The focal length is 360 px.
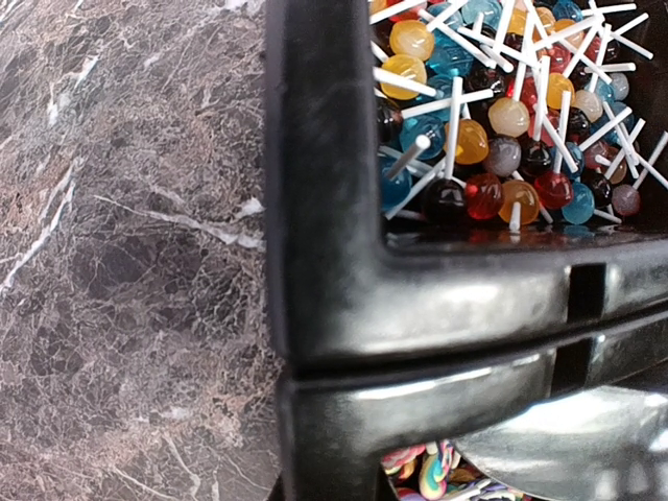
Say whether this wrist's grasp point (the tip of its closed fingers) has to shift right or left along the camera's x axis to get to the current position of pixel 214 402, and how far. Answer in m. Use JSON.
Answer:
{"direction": "left", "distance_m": 0.051}

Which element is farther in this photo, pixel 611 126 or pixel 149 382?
pixel 149 382

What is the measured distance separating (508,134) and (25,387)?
0.855ft

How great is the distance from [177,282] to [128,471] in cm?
10.8

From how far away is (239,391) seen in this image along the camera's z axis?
5.70 inches

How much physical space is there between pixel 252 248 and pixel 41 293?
117 mm

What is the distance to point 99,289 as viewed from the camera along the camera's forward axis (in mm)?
143

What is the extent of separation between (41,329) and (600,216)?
259mm

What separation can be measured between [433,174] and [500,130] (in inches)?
1.23

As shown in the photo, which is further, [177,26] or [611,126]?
[177,26]

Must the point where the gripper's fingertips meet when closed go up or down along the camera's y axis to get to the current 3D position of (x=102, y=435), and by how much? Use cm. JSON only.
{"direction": "down", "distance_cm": 4.0}

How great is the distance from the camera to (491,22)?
102 millimetres

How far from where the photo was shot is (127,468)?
0.142 meters

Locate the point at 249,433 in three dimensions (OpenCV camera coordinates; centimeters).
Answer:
(-3.4, 8.1, 14.5)

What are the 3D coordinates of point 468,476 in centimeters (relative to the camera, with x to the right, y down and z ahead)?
(5.2, 8.1, 10.5)

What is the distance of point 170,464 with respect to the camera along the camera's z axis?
0.470 ft

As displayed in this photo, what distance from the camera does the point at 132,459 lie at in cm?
14.3

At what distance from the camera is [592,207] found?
0.340ft

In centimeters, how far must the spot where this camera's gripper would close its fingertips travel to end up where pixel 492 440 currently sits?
5.1

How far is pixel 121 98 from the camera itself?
0.473 ft

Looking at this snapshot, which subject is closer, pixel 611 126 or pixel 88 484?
pixel 611 126

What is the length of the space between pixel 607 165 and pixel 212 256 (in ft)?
0.547

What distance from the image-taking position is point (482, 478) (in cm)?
10.6

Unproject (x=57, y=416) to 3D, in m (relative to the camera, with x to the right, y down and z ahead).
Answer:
(-0.144, 0.089, 0.141)

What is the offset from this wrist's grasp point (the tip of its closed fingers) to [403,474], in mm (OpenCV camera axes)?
(23, 18, 7)
